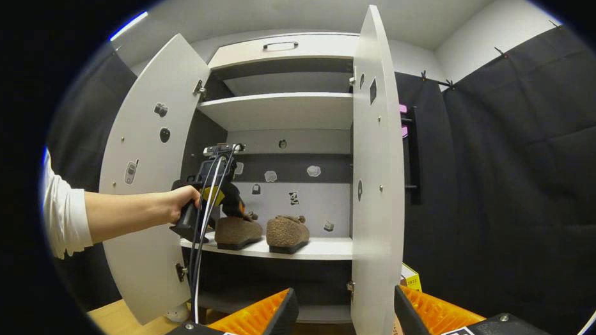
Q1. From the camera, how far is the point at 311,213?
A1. about 75.4 cm

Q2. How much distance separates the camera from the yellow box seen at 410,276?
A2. about 38.6 cm

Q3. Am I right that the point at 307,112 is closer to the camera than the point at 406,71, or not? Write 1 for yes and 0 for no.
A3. 1

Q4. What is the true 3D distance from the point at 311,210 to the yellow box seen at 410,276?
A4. about 45.3 cm

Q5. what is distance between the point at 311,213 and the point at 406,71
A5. about 188.9 cm

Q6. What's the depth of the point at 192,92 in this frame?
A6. about 50.6 cm

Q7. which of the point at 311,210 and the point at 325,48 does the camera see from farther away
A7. the point at 311,210

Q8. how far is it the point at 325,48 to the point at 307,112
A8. about 25.0 cm

